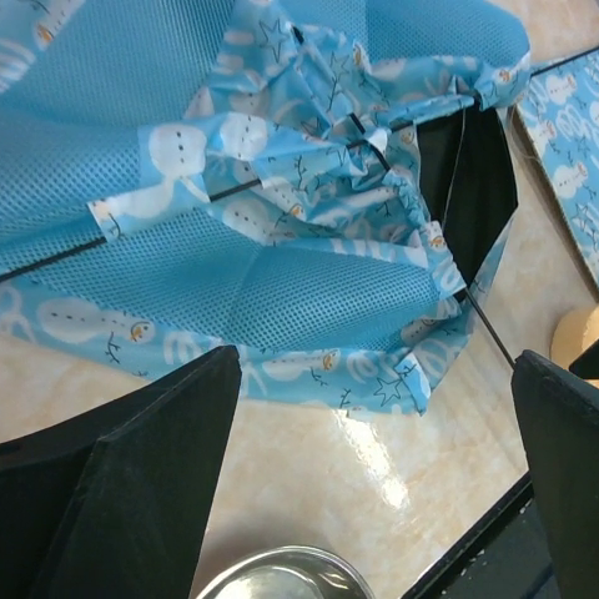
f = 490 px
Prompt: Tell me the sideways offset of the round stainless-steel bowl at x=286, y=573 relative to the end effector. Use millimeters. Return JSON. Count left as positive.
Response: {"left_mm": 57}

